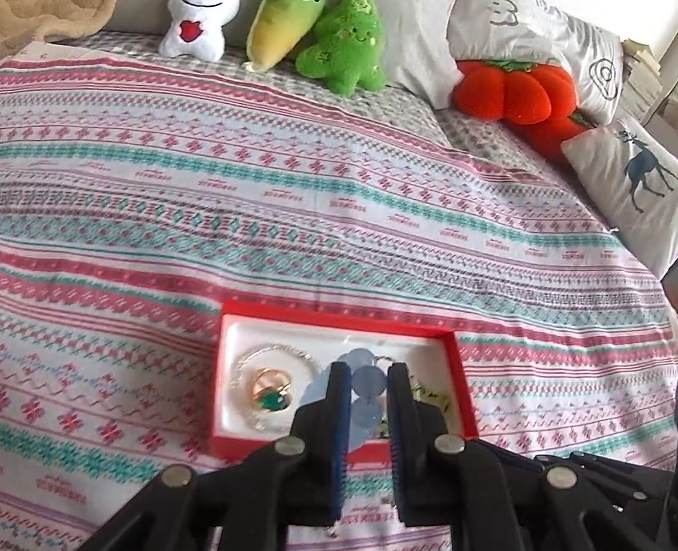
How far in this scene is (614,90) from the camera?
85.2 cm

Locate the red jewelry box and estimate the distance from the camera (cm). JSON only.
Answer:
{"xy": [342, 325], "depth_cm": 26.6}

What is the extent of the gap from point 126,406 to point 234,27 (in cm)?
59.9

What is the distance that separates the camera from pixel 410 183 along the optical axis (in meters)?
0.46

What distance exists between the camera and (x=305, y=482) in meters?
0.07

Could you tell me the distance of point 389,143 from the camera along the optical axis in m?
0.47

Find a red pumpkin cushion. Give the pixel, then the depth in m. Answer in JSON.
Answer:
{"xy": [515, 85], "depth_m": 0.700}

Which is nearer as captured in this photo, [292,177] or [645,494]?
[645,494]

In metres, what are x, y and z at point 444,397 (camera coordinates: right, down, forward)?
(0.080, 0.093, 0.262)

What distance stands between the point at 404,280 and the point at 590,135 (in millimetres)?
744

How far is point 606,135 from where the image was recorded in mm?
696

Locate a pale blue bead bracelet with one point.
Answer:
(363, 406)

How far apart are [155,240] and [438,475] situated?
28.4 cm

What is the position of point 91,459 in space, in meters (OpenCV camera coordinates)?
(-0.156, 0.111, 0.169)

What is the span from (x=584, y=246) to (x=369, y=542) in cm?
51.4

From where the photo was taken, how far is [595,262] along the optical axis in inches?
18.78

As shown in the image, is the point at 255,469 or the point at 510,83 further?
the point at 510,83

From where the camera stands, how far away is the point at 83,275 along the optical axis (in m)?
0.25

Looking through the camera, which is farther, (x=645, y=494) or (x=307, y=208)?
(x=307, y=208)

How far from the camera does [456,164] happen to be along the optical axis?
1.662ft
